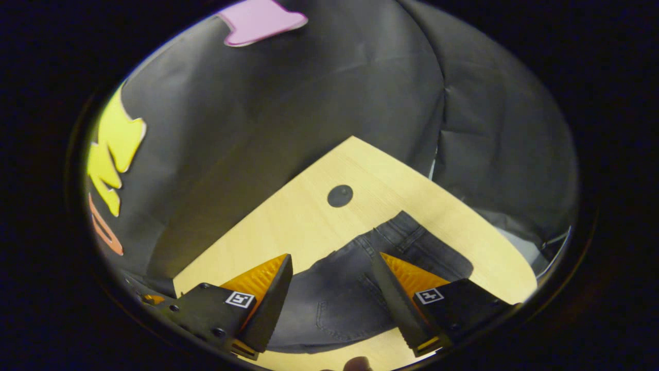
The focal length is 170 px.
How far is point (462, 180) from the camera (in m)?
0.663
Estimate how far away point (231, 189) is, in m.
0.373
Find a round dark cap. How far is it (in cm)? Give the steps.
Location: (340, 196)
Edges: (327, 196), (352, 196)
Apparent size = 352 − 327 = 25 px
Actual size ≈ 5.4 cm
Distance = focal length × actual size / apparent size = 170 × 5.4 / 25 = 36.7 cm
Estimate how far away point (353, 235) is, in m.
0.266
